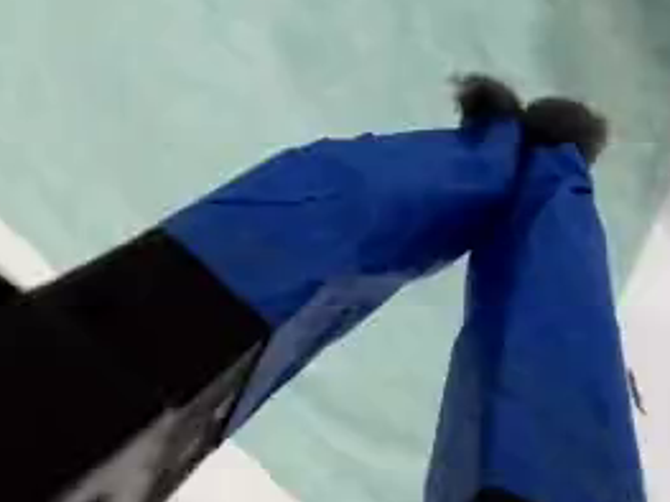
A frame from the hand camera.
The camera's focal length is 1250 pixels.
Q1. What's the distance to the point at (635, 82) from the camera position?
A) 0.518 m
B) 0.362 m
C) 0.253 m
A1. C

Q2. What's the distance to the point at (633, 62) from the camera position?
A) 0.405 m
B) 0.252 m
C) 0.098 m
D) 0.157 m
A2. B

Q3. What's the distance to the point at (663, 447) from the camera position?
A) 0.280 m
B) 0.129 m
A3. A

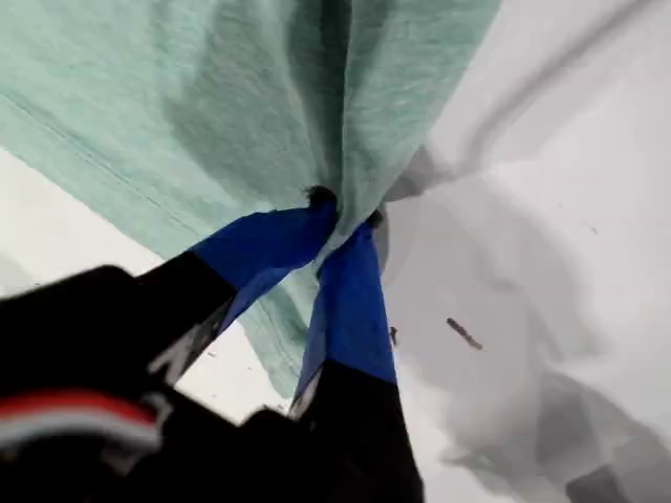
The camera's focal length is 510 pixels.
Q4. What's the distance to the point at (669, 126) from the camera position?
A) 0.032 m
B) 0.057 m
C) 0.100 m
A4. C

Q5. What's the distance to the point at (453, 279) from the camera position?
A) 0.145 m
B) 0.086 m
A5. A

Q6. What's the distance to the point at (423, 323) from the camera position?
A) 0.096 m
B) 0.162 m
A6. B

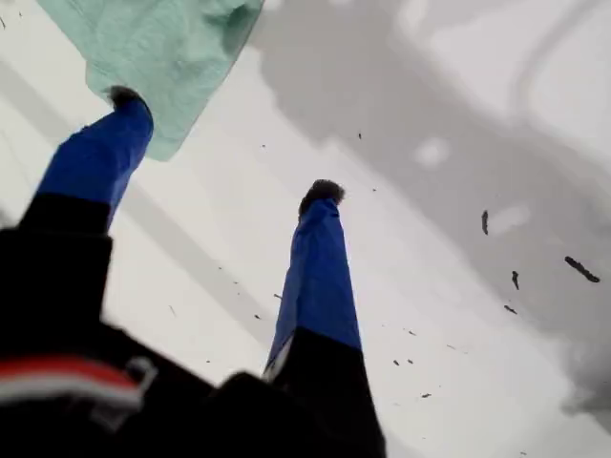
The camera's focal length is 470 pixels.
Q7. What's the distance to the point at (500, 177) from the camera position?
A) 0.089 m
B) 0.170 m
A7. B

Q8. What's the distance to the point at (436, 253) from the camera position?
A) 0.059 m
B) 0.088 m
C) 0.133 m
D) 0.200 m
A8. D

Q9. What's the distance to the point at (552, 282) from the camera position?
A) 0.123 m
B) 0.084 m
C) 0.267 m
D) 0.182 m
A9. D

